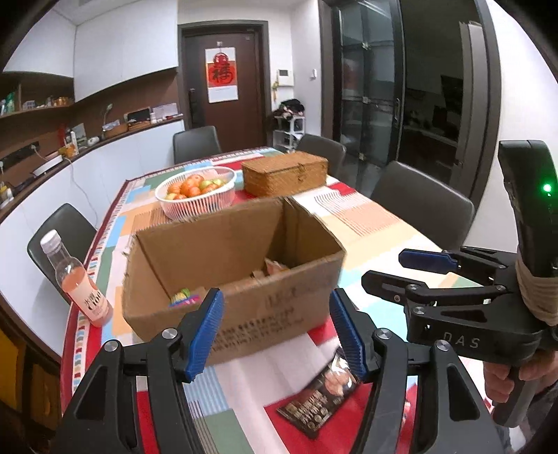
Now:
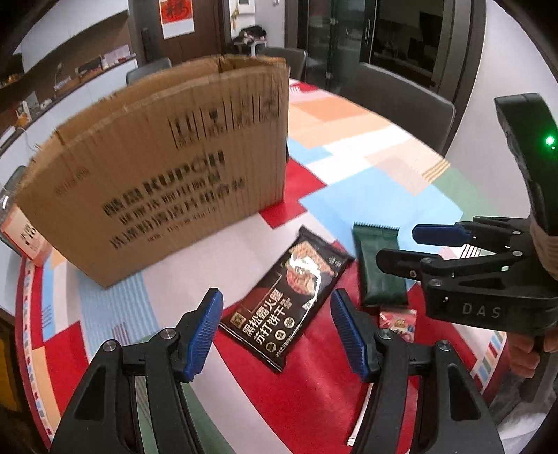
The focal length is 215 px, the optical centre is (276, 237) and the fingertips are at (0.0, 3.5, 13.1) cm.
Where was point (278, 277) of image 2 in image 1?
[319, 383]
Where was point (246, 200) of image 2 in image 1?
[301, 327]
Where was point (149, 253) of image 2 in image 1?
[224, 356]
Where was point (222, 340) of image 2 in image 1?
[278, 420]
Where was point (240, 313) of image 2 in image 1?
[293, 404]
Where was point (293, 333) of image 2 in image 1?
[326, 418]
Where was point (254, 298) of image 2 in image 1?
[303, 395]
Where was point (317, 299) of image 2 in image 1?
[344, 397]
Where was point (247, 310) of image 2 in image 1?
[297, 402]
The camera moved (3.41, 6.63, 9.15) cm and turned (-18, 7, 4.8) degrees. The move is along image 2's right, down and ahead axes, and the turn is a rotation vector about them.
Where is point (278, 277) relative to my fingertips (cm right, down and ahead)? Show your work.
Same point in image 1: (319, 383)
Lens distortion: too large to triangulate
Depth by eye ≈ 17.7 cm
Right of the camera = (x − centre x) × depth ÷ focal length = (278 − 276) × 17.7 ÷ 215 = 0.2 cm
Down from the camera = (y − centre y) × depth ÷ focal length = (277 − 237) × 17.7 ÷ 215 = 3.3 cm
From the fingertips = (right, down, depth) − fingertips = (0.2, 3.3, 17.7) − (0.0, 3.5, 13.1) = (0.2, -0.2, 4.6) cm
Between the fingers? no
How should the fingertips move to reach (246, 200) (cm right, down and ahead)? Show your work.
Same point in image 1: (301, 327)
Lens distortion: too large to triangulate
Depth by eye ≈ 20.9 cm
Right of the camera = (x − centre x) × depth ÷ focal length = (246 − 276) × 20.9 ÷ 215 = -2.9 cm
Down from the camera = (y − centre y) × depth ÷ focal length = (200 − 237) × 20.9 ÷ 215 = -3.6 cm
From the fingertips = (right, down, depth) − fingertips = (-2.9, -3.6, 20.9) − (0.0, 3.5, 13.1) = (-2.9, -7.1, 7.8) cm
Between the fingers? no
